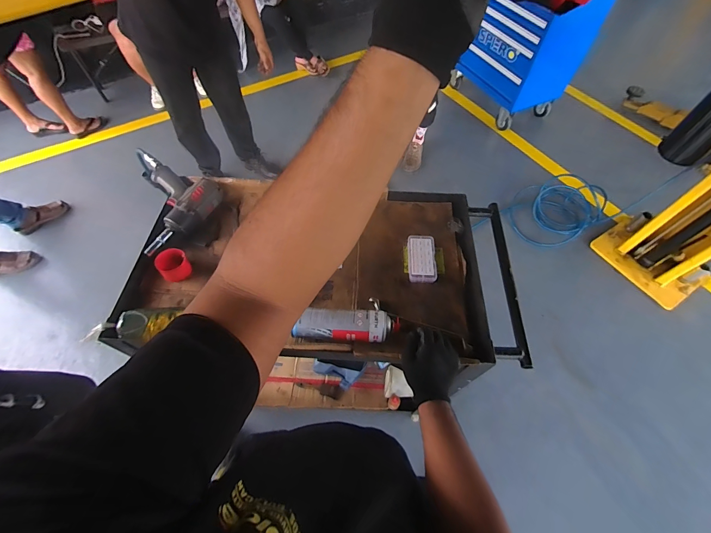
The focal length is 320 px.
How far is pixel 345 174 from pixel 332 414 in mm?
1205

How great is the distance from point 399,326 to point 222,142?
1.989m

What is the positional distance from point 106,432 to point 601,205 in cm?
221.7

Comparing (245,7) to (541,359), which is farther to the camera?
(541,359)

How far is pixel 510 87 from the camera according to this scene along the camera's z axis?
2.205m

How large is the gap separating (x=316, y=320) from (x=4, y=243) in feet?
7.662

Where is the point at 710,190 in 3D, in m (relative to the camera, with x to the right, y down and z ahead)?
(1.530, -0.327, 1.400)

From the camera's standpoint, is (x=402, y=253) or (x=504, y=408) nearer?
(x=402, y=253)

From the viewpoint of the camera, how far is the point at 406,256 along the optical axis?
2.697 ft

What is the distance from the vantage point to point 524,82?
2.100m

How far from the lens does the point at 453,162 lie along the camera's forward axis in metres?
2.310

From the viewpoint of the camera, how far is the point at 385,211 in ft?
2.959

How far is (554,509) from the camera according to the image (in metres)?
1.418

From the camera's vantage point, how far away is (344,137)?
0.231 metres

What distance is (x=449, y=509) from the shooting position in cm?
42.1

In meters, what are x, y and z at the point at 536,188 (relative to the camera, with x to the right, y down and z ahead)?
(1.120, -0.479, 2.006)

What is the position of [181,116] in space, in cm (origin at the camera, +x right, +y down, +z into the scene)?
(-92.4, -79.8, 173.2)

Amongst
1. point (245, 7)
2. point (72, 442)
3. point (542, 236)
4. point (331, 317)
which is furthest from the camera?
point (542, 236)

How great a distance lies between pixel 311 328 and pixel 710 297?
2070 mm

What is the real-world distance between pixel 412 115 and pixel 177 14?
167.6 cm

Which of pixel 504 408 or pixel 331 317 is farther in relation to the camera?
pixel 504 408

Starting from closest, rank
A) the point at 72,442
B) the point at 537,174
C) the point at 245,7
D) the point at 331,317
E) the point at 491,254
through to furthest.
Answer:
1. the point at 72,442
2. the point at 331,317
3. the point at 491,254
4. the point at 245,7
5. the point at 537,174

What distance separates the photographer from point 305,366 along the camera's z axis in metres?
1.484
